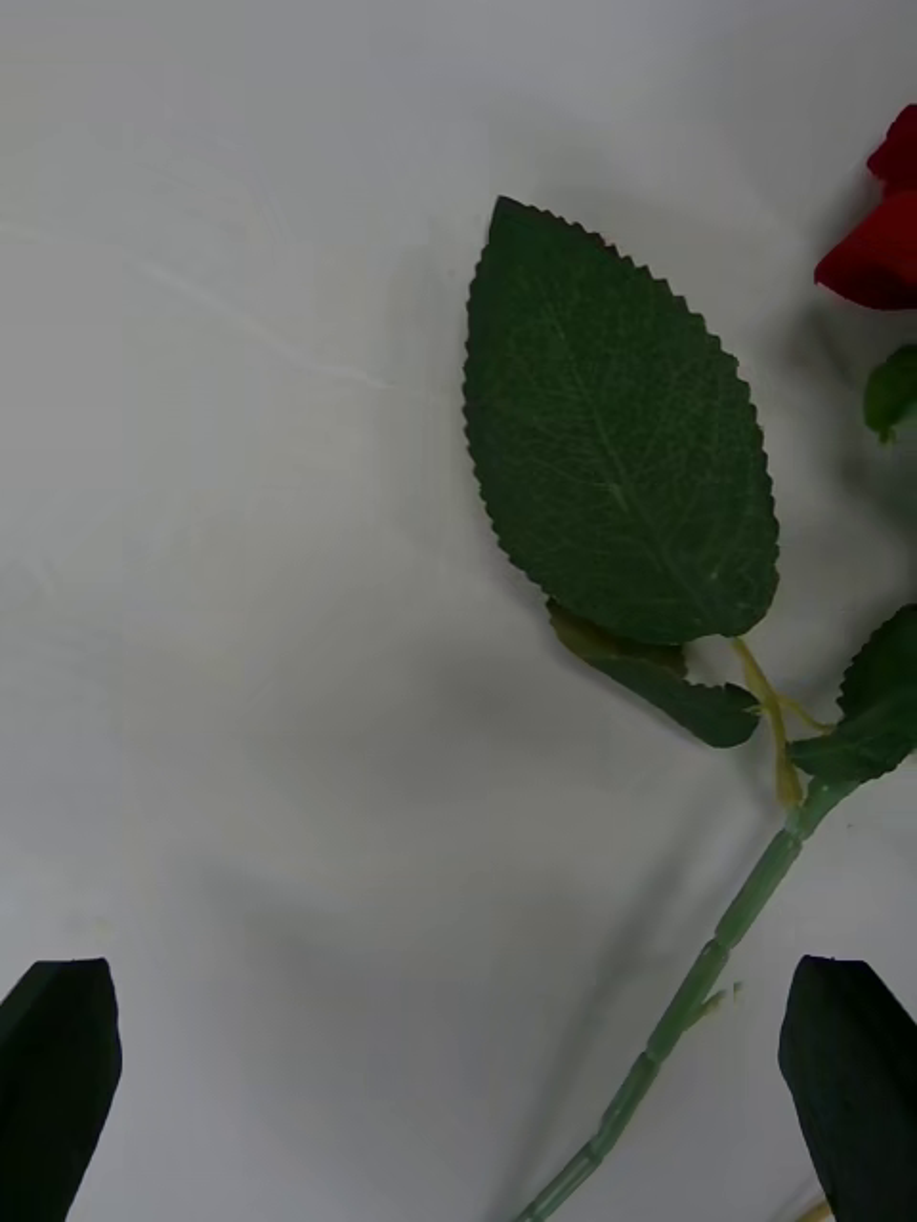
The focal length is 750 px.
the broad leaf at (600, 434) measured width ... 1.6 inches
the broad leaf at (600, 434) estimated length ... 2.4 inches
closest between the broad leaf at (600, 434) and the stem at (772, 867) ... the broad leaf
